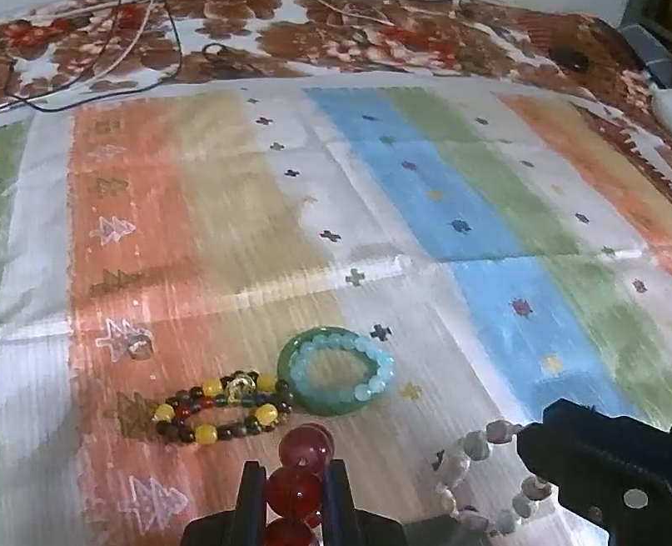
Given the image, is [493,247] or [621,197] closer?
[493,247]

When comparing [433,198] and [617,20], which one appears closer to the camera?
[433,198]

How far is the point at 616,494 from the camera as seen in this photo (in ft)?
0.37

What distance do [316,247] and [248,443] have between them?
194 mm

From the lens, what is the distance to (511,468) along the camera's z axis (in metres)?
0.31

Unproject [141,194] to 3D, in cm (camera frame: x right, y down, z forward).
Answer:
(-19.0, -8.2, 47.8)

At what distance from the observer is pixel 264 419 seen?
0.31m

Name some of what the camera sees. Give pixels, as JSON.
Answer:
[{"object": "green bangle", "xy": [296, 358]}, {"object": "light blue bead bracelet", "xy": [361, 367]}, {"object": "multicoloured bead bracelet", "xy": [220, 408]}, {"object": "pale stone bead bracelet", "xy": [483, 480]}]

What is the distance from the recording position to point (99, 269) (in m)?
0.40

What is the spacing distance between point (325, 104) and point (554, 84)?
53.8 centimetres

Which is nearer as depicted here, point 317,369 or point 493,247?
point 317,369

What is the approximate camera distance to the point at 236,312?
0.39m

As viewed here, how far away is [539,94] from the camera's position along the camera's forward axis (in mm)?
873

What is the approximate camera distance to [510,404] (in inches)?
14.17

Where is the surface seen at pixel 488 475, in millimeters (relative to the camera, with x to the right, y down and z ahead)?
(103, 130, 309)

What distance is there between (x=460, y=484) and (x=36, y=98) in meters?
0.71

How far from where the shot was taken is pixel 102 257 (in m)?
0.41

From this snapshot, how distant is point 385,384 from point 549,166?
1.558 ft
